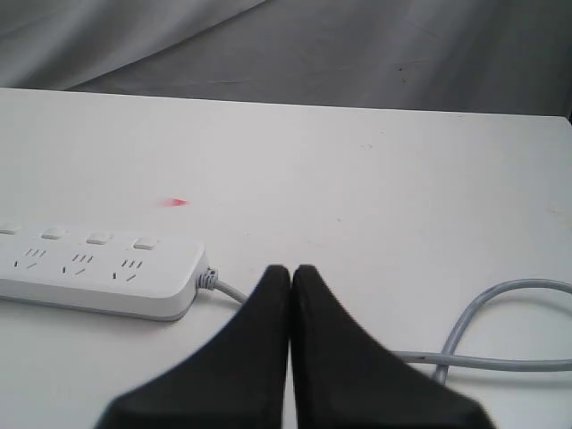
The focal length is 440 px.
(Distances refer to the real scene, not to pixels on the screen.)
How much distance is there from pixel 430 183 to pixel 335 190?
109 mm

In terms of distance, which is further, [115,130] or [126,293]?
[115,130]

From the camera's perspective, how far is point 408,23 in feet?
3.641

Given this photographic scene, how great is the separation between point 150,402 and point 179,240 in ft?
1.065

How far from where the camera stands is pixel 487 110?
1.195 m

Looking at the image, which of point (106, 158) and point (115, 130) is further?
point (115, 130)

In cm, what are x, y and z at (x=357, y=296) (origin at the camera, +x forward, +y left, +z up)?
(35.9, -5.9, -8.1)

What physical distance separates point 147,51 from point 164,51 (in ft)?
0.152

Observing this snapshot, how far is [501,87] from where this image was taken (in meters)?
1.155

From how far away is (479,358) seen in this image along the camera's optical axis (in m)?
0.302

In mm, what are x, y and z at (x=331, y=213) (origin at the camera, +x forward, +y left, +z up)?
(454, -47, -18)

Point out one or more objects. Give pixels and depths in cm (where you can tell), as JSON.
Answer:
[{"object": "power strip", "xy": [94, 271], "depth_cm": 34.3}, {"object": "cord", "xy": [497, 364]}]

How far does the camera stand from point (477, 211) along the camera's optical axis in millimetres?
455

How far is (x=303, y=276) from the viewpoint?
0.109m

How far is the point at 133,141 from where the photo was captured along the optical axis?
591 millimetres

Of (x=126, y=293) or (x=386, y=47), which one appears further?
(x=386, y=47)

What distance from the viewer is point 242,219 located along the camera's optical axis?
446mm

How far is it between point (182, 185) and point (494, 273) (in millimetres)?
328
